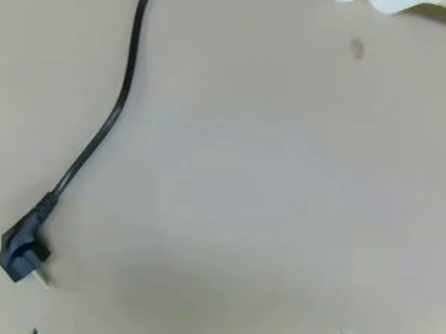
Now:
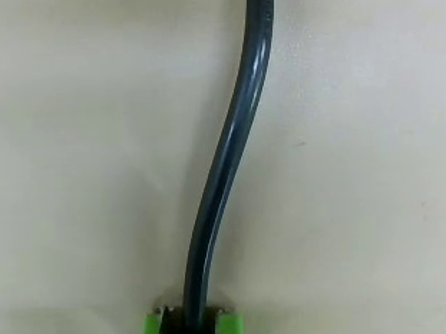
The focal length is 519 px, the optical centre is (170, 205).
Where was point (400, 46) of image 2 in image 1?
[148, 106]
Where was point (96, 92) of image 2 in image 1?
[44, 99]
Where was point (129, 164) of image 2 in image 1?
[46, 126]
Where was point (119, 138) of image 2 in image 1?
[46, 116]
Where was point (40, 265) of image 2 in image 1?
[4, 157]
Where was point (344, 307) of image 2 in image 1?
[108, 204]
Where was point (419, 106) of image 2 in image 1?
[150, 129]
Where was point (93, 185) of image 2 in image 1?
[32, 131]
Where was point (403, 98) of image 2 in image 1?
[145, 124]
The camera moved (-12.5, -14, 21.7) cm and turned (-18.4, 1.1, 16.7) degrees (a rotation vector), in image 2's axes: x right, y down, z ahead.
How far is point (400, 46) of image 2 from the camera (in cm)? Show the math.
In image 1: (148, 106)
Lens distortion: too large to triangulate
Depth by eye ≈ 12.8 cm
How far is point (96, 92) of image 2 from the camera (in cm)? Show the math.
In image 1: (44, 99)
Lens distortion: too large to triangulate
Depth by eye ≈ 13.7 cm
